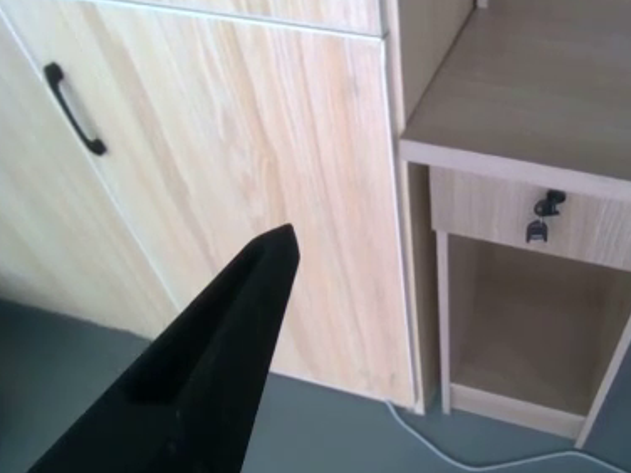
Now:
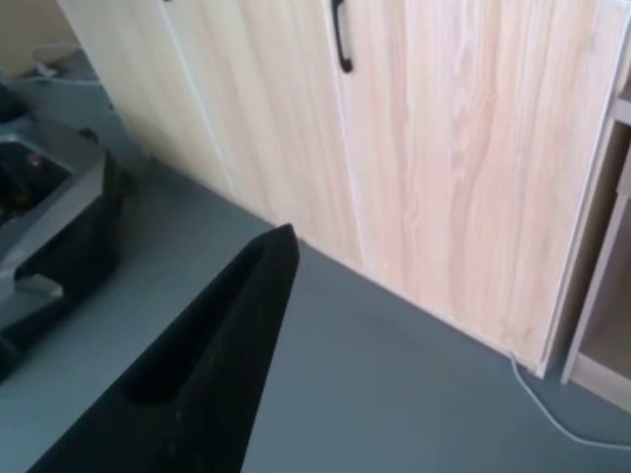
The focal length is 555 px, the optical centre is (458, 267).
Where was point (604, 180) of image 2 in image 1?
[416, 221]
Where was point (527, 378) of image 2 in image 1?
[408, 418]
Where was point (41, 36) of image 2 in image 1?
out of view
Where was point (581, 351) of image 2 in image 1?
[453, 381]
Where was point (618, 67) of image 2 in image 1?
[390, 107]
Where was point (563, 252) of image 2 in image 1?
[399, 297]
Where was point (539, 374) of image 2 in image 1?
[419, 412]
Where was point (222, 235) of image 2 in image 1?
[26, 349]
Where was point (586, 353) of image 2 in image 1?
[458, 382]
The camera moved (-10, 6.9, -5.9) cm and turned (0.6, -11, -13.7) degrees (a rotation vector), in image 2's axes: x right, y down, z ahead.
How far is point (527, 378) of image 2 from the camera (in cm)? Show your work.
Match in image 1: (408, 418)
Lens distortion: small
With the camera's turn undone = (408, 418) rotated by (-0.6, 11, 13.7) degrees = (479, 420)
Disparity in x = 479 − 527 = -48 px
Pixels from centre = 479 − 458 = 21 px
Depth = (focal length × move right − pixels from centre × move ahead) / disparity = (555 × (-10) − 21 × (-5.9)) / (-48) = (-5550 − (-123.9)) / (-48) = -5426.1 / (-48) = 113.0 cm
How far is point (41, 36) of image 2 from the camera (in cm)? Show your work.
Match in image 1: out of view, so can't triangulate
Depth ≈ 172.7 cm
